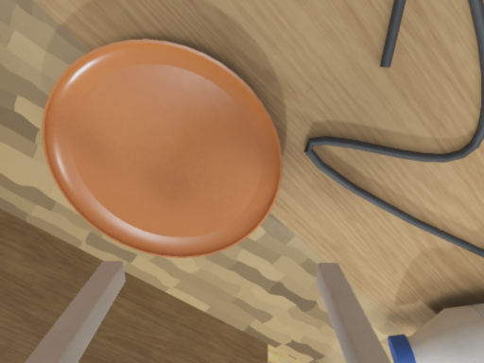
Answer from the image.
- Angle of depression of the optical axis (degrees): 60
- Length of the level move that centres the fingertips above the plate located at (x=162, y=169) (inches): 2
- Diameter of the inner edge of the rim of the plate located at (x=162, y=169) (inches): 6
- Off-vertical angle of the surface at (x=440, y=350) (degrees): 24
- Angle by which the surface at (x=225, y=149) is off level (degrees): 0
